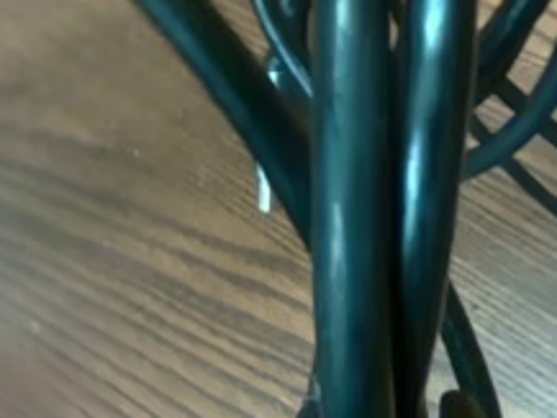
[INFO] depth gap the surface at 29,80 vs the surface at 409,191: 35 centimetres.
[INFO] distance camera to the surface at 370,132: 6 centimetres.
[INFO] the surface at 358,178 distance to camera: 6 centimetres.
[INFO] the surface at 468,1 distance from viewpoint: 7 centimetres.
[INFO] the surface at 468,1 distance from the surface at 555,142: 23 centimetres.
